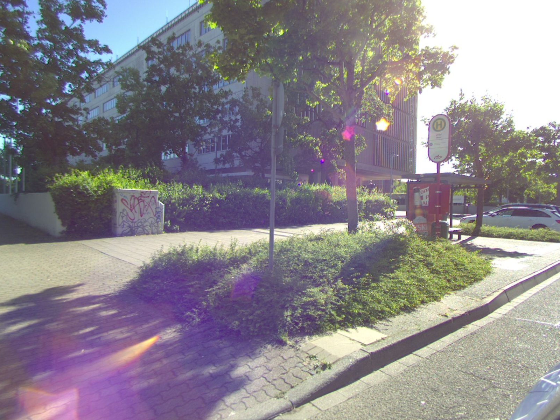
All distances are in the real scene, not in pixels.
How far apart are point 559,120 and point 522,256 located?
783 inches

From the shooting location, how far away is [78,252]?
8.05 m

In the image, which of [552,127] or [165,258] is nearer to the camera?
[165,258]

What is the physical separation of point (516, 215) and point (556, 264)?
10387 mm

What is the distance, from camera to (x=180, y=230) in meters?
13.0

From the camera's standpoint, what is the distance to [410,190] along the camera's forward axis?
12.0 metres

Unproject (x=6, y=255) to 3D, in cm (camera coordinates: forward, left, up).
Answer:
(751, 602, -96)

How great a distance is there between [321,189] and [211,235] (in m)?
12.4

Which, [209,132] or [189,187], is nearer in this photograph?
[189,187]

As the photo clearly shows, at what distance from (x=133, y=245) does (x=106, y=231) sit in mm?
2686

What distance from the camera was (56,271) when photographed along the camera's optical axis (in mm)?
6209

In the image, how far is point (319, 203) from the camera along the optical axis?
63.9 feet

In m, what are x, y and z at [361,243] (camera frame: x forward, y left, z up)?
(6.21, -1.43, -0.56)

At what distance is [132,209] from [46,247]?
10.6 ft

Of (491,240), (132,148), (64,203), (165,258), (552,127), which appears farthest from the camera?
(132,148)

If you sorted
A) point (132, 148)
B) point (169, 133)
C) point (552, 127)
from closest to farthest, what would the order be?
1. point (169, 133)
2. point (552, 127)
3. point (132, 148)

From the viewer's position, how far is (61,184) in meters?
10.6

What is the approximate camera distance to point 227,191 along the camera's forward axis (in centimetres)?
1517

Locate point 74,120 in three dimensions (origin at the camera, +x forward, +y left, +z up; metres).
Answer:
(15.88, 9.56, 3.99)

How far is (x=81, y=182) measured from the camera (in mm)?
10877

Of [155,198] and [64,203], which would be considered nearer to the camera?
[64,203]

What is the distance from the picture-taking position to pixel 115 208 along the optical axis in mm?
11305

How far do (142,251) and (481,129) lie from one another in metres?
15.3
